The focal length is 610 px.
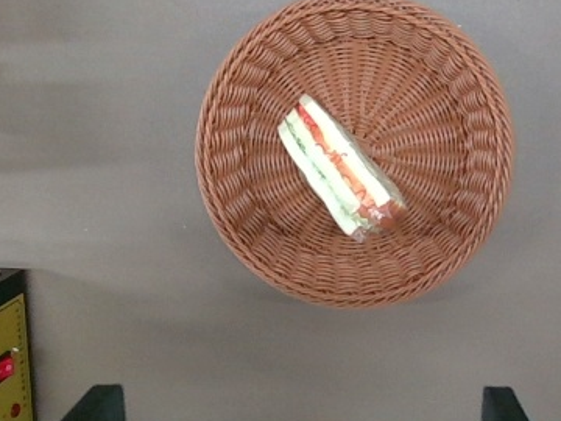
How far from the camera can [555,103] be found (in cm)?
56.8

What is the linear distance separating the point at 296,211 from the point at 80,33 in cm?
27.5

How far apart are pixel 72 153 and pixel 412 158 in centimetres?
34.4

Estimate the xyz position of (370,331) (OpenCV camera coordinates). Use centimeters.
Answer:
(9.6, 12.9, 64.0)

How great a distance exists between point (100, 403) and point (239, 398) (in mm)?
558

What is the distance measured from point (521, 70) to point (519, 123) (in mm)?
52

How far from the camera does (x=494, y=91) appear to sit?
0.518 meters

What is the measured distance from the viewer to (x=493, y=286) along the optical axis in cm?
61.3

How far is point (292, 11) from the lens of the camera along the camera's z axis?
530mm

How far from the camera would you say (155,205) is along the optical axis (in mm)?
642

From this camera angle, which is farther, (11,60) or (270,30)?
(11,60)

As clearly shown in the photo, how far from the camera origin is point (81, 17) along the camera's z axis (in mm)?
613

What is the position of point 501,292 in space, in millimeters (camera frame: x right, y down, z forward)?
(232, 86, 614)

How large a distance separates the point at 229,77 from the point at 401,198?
188mm

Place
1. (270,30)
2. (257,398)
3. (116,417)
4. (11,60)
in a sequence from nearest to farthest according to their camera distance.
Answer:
(116,417)
(270,30)
(11,60)
(257,398)

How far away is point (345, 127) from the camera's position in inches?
22.68

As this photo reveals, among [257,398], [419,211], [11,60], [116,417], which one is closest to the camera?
[116,417]

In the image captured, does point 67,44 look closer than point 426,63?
No

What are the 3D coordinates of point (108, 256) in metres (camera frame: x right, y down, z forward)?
(-0.178, 0.048, 0.660)

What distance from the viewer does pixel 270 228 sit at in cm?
61.2

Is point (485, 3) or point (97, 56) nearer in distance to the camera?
point (485, 3)

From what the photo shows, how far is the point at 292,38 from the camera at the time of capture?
0.556 meters

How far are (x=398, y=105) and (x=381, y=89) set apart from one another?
0.073 feet
